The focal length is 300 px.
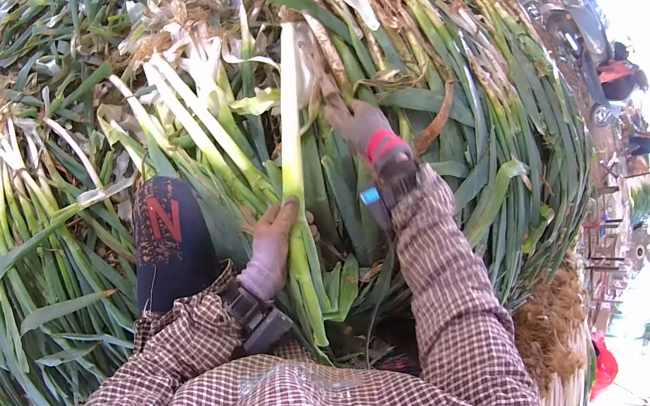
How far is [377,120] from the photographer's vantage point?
43.8 centimetres

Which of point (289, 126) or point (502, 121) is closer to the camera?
point (289, 126)

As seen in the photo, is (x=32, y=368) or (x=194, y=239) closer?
(x=194, y=239)

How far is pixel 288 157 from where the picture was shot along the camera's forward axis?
44.3 cm

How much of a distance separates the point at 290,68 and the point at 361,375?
48.5cm

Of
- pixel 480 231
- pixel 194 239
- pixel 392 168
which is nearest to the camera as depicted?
pixel 194 239

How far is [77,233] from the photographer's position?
58.8 cm

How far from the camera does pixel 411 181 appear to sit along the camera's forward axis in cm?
38.3

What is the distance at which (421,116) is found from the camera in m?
0.543

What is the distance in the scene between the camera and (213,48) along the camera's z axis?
2.066 feet

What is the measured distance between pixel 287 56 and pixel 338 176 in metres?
0.245

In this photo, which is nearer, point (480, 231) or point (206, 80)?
point (480, 231)

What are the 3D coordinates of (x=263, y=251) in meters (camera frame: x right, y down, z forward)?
(-0.079, 0.063, 0.381)

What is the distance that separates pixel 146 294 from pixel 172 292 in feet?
0.116

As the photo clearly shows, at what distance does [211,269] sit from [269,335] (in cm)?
11.8

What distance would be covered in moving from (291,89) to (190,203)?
0.259 m

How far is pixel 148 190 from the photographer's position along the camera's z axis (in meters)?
0.323

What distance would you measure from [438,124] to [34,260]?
93.2 cm

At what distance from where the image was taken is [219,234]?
0.522 m

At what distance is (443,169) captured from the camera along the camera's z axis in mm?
502

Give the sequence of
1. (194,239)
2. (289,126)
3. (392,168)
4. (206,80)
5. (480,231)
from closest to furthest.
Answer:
(194,239), (392,168), (289,126), (480,231), (206,80)

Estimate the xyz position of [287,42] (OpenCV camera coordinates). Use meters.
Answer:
(-0.061, -0.307, 0.519)

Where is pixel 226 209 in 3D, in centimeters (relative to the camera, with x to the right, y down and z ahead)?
(-18.1, 1.3, 53.3)
